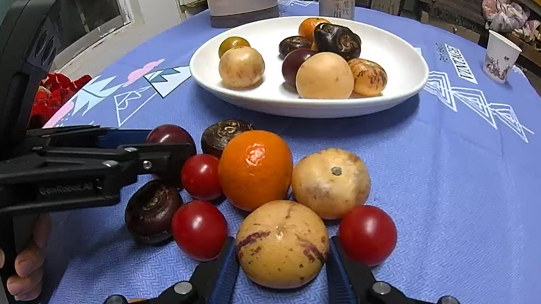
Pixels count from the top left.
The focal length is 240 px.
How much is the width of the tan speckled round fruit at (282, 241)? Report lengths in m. 0.042
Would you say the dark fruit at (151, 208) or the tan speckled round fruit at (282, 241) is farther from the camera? dark fruit
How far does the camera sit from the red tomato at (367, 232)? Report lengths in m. 0.103
